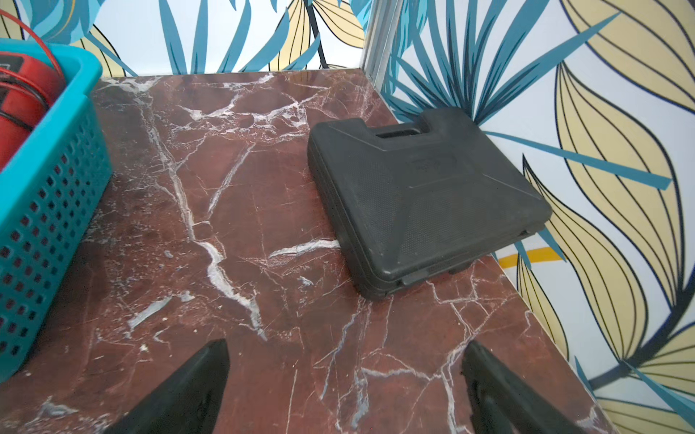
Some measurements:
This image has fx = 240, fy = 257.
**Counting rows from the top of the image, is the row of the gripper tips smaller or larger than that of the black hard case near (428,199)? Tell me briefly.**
The row number is larger for the gripper tips.

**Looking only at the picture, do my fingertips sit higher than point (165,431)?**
Yes.

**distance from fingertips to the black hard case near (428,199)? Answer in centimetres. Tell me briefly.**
Roughly 18.2 cm.

